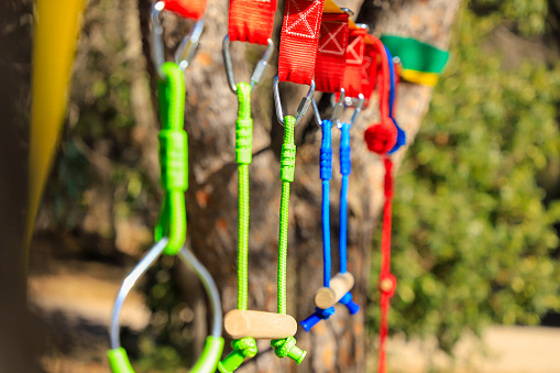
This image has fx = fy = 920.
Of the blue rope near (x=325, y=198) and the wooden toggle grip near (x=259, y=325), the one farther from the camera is the blue rope.
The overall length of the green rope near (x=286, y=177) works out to 0.4 m.
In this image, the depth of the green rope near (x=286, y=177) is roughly 1.6 m.
